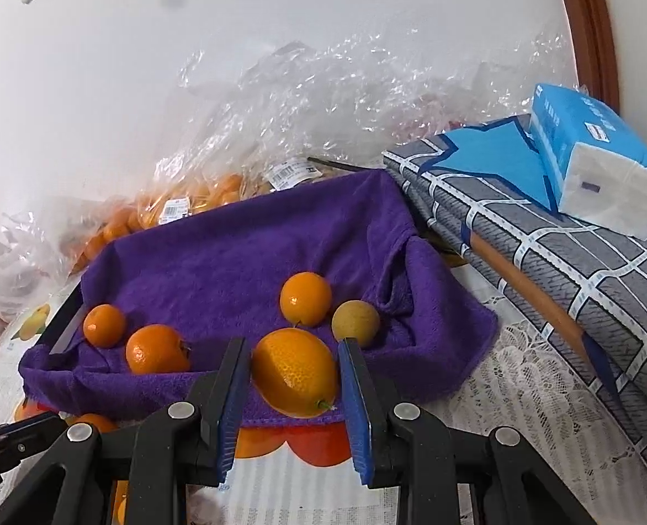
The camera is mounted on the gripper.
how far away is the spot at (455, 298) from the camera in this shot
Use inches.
7.0
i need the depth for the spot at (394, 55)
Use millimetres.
375
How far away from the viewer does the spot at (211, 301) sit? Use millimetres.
263
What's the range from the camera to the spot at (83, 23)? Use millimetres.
331
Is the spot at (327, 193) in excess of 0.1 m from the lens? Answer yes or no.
Yes
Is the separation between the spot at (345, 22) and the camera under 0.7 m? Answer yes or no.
Yes
